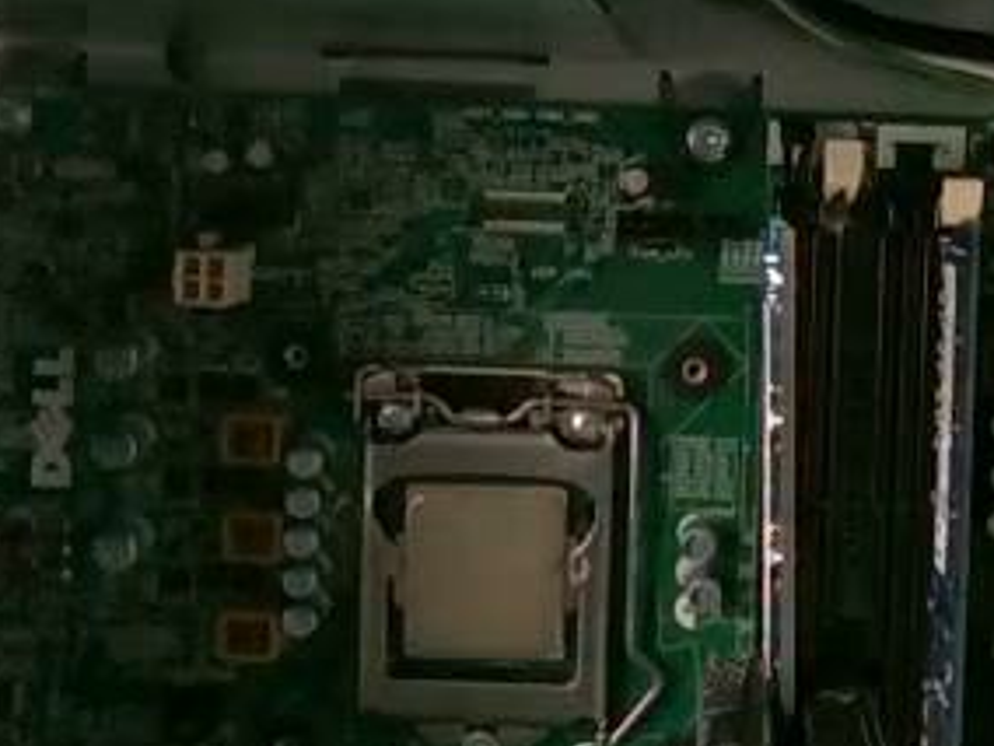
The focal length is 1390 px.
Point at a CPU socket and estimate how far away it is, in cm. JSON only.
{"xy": [488, 471], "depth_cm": 25.6}
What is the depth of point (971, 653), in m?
0.251
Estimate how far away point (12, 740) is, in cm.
26.2
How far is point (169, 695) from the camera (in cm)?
26.1
